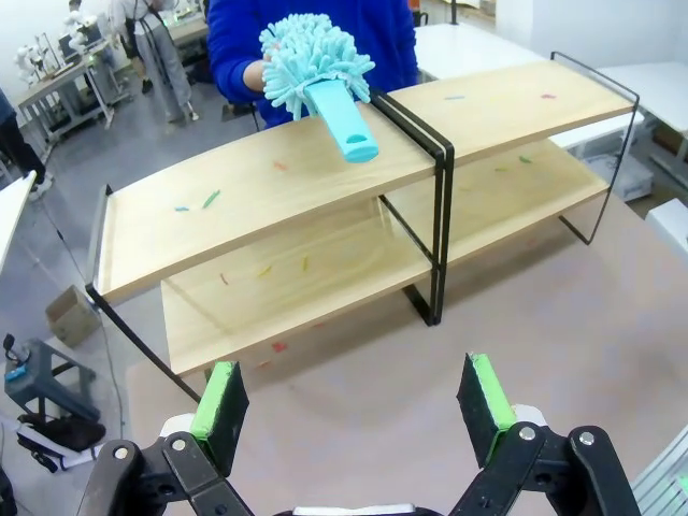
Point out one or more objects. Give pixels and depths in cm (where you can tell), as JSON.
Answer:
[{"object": "shelves", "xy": [258, 194], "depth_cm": 41.6}, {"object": "teal duster", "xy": [317, 67]}]

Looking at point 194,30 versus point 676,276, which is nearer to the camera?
point 676,276

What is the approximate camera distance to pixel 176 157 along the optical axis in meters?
2.71

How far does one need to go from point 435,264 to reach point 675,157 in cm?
265.3

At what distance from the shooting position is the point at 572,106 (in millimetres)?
472

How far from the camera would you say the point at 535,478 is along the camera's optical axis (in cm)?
8.5

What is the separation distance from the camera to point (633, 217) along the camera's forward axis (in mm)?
752

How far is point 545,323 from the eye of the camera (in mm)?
634

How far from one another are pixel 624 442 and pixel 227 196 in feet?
2.26

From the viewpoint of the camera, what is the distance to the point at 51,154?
345.3 centimetres

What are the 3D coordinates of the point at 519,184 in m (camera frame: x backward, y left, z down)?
(-0.635, -0.309, -0.142)

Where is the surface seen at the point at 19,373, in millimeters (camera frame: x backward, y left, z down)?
(-1243, 1436, 482)

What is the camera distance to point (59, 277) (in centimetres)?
207.6

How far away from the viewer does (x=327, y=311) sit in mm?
524

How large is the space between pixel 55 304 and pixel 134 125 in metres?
2.31

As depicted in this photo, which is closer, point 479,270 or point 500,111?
point 500,111

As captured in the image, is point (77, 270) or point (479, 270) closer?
point (479, 270)

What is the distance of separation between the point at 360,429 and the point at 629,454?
1.478 ft
